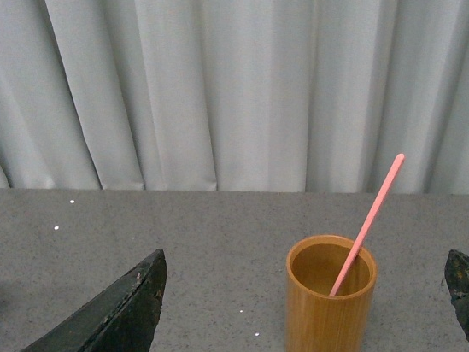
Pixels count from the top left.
Which way should the camera pan to bring the light brown wooden holder at (325, 325) to the centre of the view, right or left?
right
Which direction, left or right, would you tug the light brown wooden holder at (325, 325) to get it nearer the middle of the image?
left
